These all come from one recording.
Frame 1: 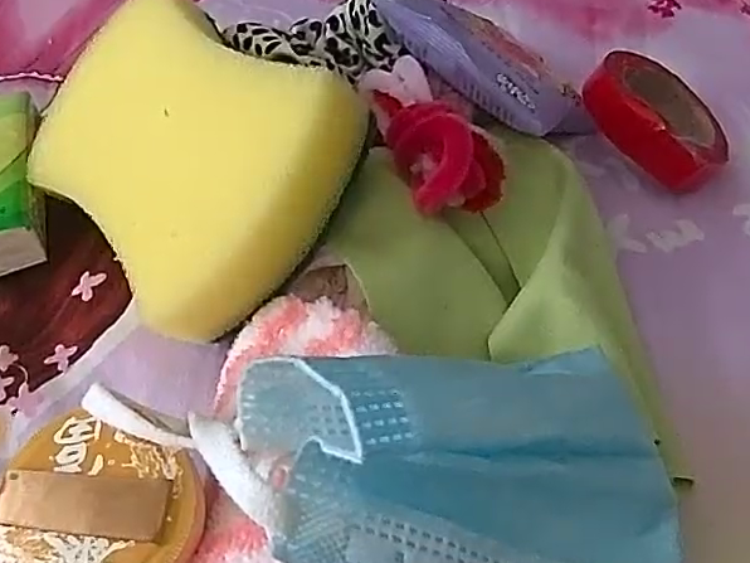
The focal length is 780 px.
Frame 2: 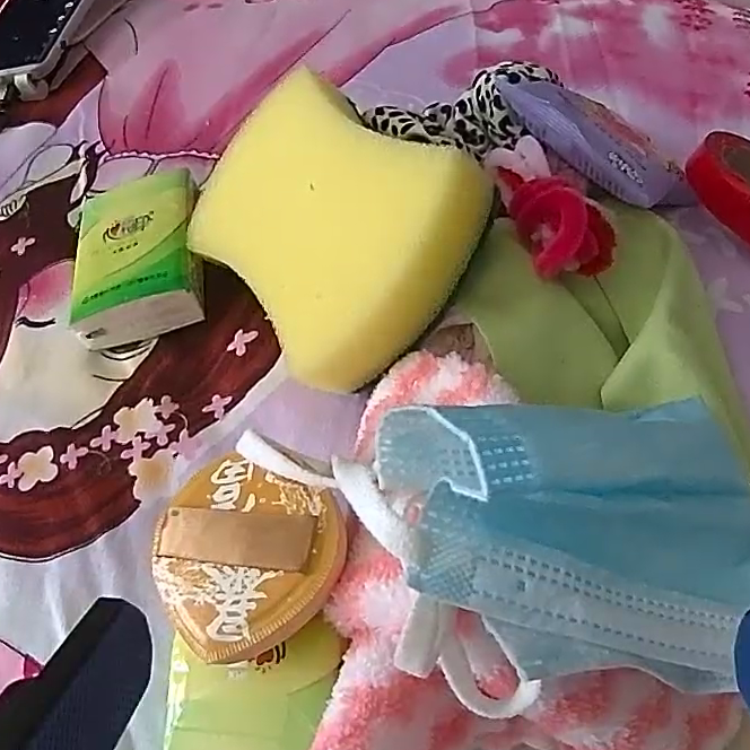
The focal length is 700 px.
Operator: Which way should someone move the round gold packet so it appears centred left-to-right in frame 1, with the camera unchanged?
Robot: right
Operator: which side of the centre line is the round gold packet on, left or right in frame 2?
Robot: left
